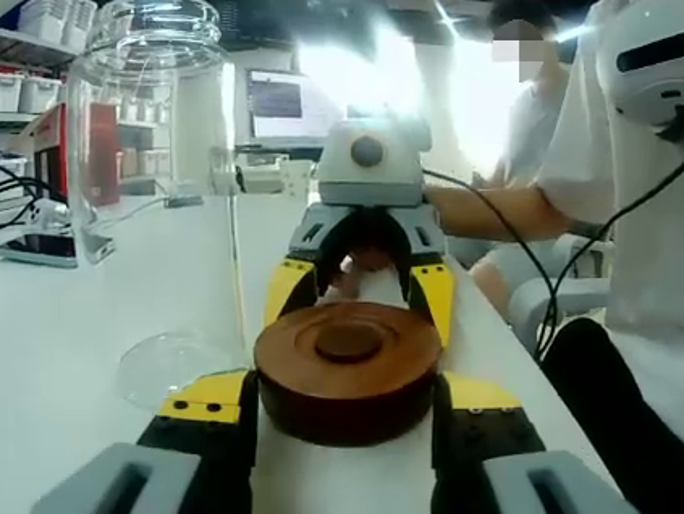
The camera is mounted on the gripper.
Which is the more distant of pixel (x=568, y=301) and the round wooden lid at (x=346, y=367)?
pixel (x=568, y=301)

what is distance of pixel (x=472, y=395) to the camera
about 9.5cm

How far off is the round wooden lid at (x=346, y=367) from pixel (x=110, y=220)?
about 10.5cm

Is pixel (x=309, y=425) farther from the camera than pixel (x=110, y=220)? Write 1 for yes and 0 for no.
1

